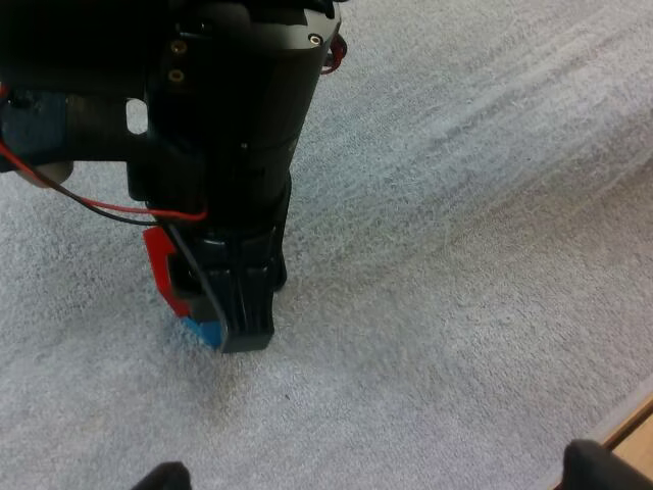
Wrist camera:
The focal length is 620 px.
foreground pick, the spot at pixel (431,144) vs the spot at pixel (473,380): The spot at pixel (473,380)
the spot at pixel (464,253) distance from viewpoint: 32.3cm
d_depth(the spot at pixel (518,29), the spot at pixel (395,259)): 7.9cm
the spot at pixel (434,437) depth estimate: 28.1cm
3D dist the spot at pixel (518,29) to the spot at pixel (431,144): 11.1cm
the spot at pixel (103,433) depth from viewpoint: 28.6cm
